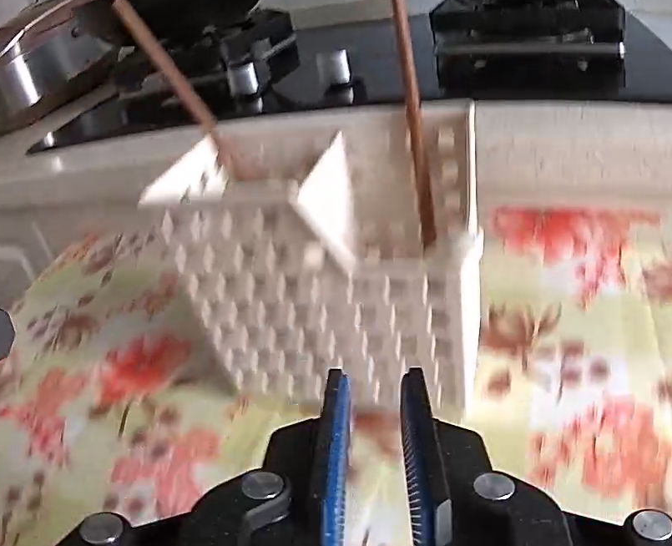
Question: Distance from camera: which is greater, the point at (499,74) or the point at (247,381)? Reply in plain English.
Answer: Probably the point at (499,74).

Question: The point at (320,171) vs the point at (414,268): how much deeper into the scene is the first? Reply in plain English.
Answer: Something like 0.035 m.

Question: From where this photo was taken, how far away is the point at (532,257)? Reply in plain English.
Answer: Maybe 0.369 m.

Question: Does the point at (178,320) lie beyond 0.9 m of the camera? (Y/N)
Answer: N

